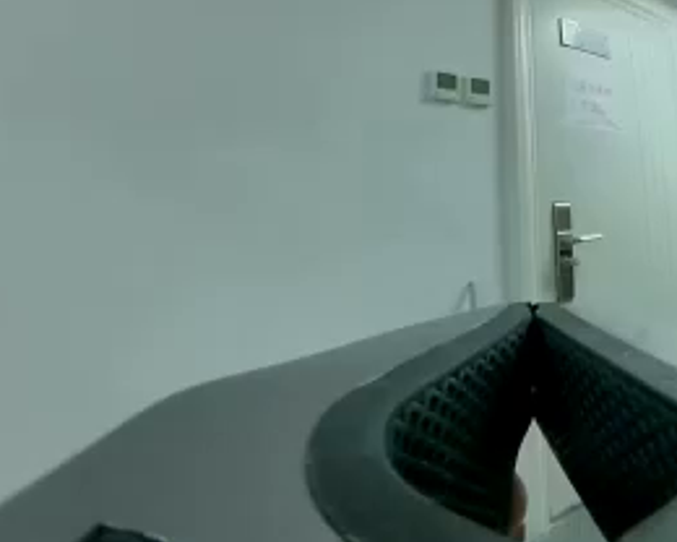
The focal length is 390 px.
In the real scene, the surface at (384, 48) and the surface at (665, 457) are separated by 1113 millimetres, point to point.
Of the surface at (605, 209) and the surface at (665, 457), the more distant from the viewpoint is the surface at (605, 209).
The distance from the surface at (605, 209) to the surface at (657, 230) is 371 millimetres.
Checking the surface at (657, 230) against the surface at (389, 204), the one with less depth is the surface at (389, 204).
The vector from the surface at (389, 204) to the surface at (537, 295) has a length of 576 millimetres.
